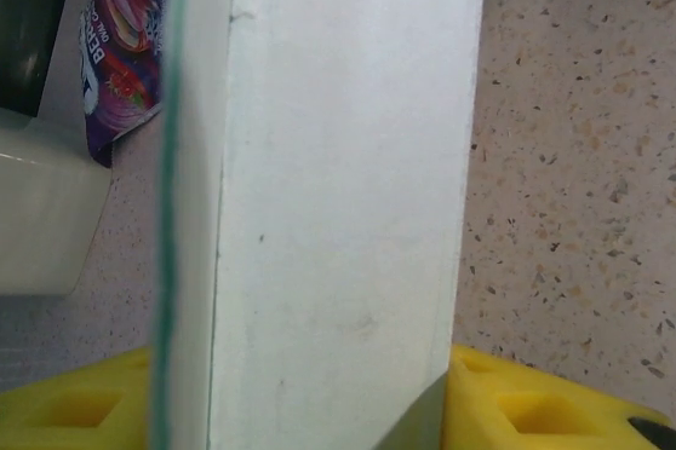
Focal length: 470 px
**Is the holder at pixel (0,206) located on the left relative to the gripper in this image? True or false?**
true

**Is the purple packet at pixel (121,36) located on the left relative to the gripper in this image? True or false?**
true

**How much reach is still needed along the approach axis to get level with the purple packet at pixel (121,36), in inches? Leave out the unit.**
9.9

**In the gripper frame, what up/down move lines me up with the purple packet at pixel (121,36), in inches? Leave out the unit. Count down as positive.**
-1.0

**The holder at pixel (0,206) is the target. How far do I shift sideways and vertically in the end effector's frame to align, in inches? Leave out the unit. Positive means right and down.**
(-8.0, 2.9)

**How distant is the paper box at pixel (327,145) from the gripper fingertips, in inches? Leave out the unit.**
1.9

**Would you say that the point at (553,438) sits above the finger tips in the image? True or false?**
false

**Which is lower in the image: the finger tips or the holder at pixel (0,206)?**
the finger tips

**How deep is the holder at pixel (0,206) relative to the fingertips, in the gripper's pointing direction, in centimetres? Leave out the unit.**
19.9

